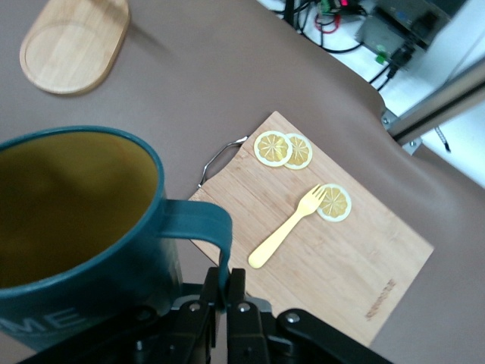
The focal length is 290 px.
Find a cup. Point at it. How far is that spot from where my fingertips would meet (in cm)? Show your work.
Where the fingertips would meet: at (226, 296), depth ≈ 16.4 cm
Cup: at (89, 223), depth ≈ 15.5 cm
Ahead = object depth - fingertip depth = 15.5 - 16.4 = -0.9 cm
Right of the fingertips ≈ -7.2 cm
Down from the fingertips ≈ -4.2 cm
Total distance = √(ahead² + right² + down²) = √((-0.9)² + (-7.2)² + (-4.2)²) = 8.4 cm
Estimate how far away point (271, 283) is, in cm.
41.5
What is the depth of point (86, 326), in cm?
10.5
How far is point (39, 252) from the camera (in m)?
0.14
